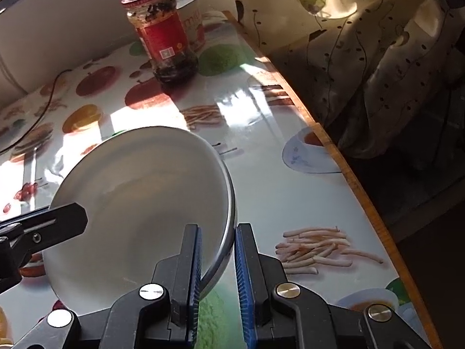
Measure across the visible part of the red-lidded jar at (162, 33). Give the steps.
True size ≈ 5.7 cm
Endpoints: (141, 42), (183, 26)
Size in the image = √((183 - 141)² + (42 - 26)²) = 45 px
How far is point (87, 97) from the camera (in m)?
0.47
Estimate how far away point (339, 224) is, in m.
0.21
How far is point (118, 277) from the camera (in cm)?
14.7
